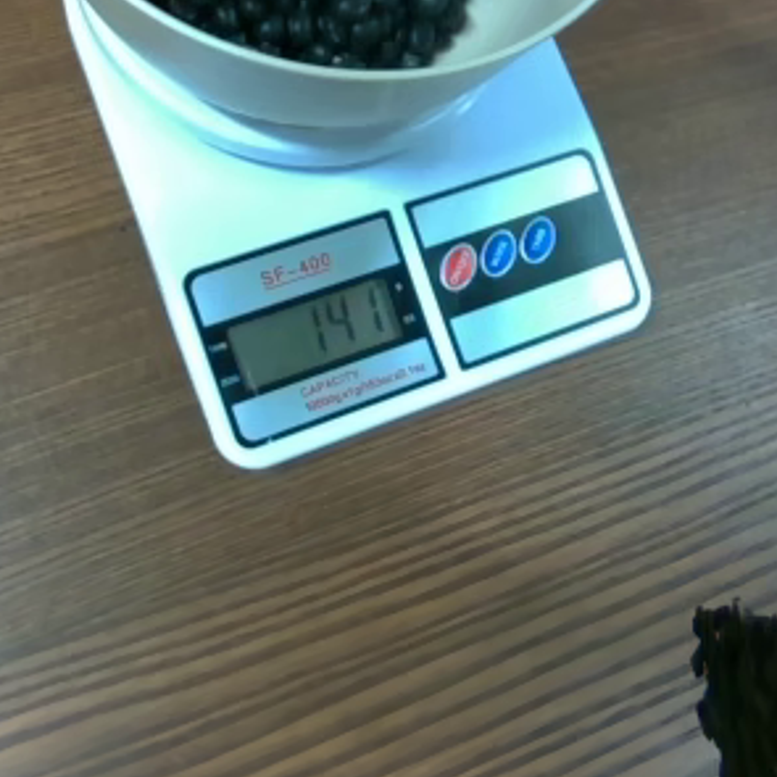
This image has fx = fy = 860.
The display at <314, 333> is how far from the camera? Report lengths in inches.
Maybe 10.3 in.
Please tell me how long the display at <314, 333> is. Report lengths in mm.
Looks like 50 mm.
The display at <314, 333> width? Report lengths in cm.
2.0 cm
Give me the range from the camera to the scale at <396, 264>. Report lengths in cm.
I'd estimate 26.7 cm.
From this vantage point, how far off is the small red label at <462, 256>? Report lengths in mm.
272 mm from the camera.
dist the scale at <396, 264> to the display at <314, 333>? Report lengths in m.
About 0.034 m.
